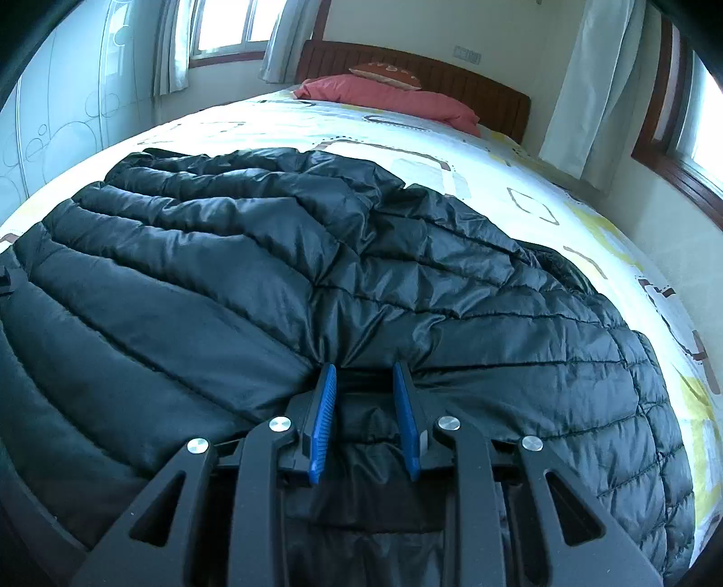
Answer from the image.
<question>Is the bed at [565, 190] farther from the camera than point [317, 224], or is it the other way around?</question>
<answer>bed at [565, 190]</answer>
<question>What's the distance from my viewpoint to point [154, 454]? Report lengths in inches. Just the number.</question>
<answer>2.8</answer>
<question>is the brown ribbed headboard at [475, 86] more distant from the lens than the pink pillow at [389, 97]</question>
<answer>Yes.</answer>
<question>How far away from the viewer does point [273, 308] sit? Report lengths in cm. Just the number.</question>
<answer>12.1</answer>
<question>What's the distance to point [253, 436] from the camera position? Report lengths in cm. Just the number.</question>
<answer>6.8</answer>
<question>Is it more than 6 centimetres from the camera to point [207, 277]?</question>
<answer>Yes.</answer>
